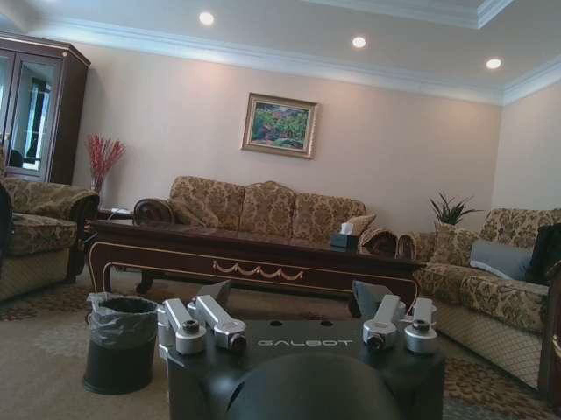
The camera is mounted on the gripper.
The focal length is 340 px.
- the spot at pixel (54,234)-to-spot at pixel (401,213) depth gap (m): 1.93
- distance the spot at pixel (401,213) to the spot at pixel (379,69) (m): 1.65
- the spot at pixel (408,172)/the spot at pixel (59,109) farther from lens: spot at pixel (408,172)
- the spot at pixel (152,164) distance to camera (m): 3.77
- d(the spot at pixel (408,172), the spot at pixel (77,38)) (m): 3.98
